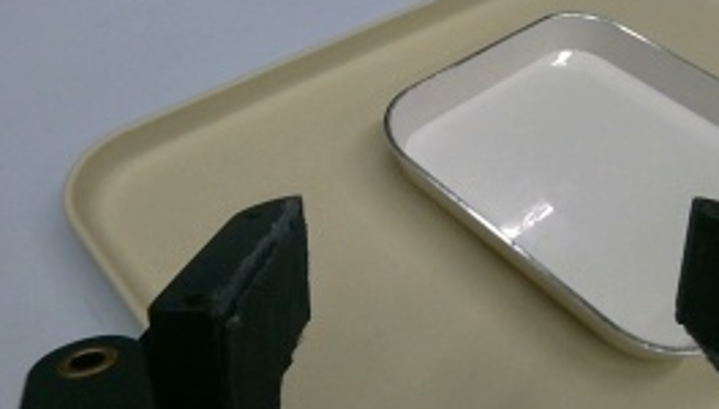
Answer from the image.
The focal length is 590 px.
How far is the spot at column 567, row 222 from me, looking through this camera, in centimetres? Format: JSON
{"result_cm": 23.0}
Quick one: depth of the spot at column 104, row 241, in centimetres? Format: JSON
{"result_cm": 21.8}
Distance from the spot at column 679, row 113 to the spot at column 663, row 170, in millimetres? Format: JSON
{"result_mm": 45}
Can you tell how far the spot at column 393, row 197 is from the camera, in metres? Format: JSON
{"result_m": 0.238}
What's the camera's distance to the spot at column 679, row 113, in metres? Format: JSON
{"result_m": 0.274}
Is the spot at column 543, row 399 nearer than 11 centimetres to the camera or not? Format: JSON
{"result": false}
